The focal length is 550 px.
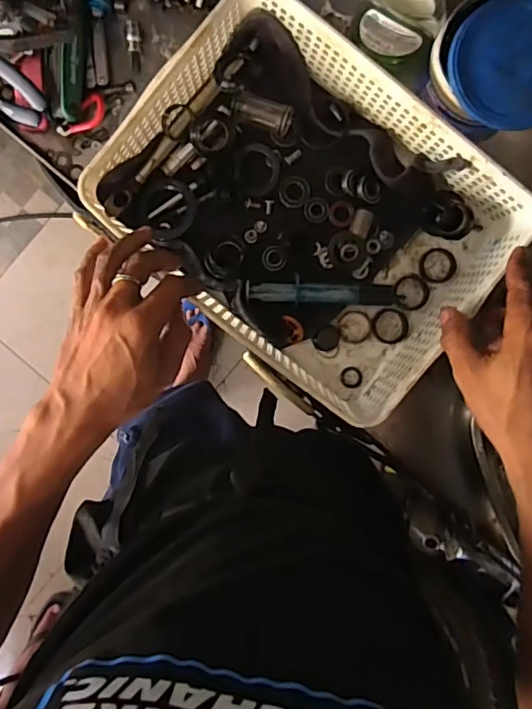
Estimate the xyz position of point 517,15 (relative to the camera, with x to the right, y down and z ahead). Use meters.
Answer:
(0.204, -0.280, 0.433)

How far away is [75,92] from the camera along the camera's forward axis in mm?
486

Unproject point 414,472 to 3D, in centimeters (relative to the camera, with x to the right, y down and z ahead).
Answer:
(15.4, 11.7, 59.5)

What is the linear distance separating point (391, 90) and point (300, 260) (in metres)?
0.170

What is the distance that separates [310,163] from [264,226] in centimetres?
7.5

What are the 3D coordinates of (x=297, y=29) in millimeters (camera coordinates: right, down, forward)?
(26, -291, 462)

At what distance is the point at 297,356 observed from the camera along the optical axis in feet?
1.774

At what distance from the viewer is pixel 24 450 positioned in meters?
0.390

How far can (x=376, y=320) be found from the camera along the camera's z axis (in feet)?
1.768

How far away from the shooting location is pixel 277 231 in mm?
527

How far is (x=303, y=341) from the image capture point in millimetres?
540

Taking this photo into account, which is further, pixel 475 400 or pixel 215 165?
pixel 215 165

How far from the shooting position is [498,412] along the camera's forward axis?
1.297 feet

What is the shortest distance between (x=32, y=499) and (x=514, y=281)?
0.391 m

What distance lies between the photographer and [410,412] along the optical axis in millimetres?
594

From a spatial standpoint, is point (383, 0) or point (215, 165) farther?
point (215, 165)

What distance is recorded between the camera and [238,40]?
486 mm

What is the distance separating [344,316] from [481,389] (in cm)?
16.7

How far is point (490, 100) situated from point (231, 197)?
0.236 meters

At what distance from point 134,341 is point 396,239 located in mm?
278
